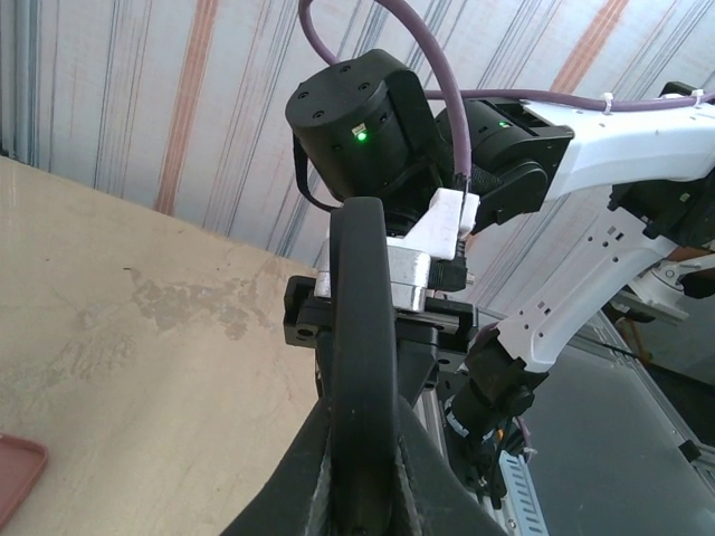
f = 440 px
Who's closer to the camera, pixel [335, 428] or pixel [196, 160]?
pixel [335, 428]
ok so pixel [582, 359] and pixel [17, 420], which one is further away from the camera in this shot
pixel [582, 359]
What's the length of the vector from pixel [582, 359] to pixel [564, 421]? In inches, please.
9.5 inches
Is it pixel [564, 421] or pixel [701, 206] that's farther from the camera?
pixel [564, 421]
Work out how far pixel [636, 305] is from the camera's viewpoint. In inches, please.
49.8 inches
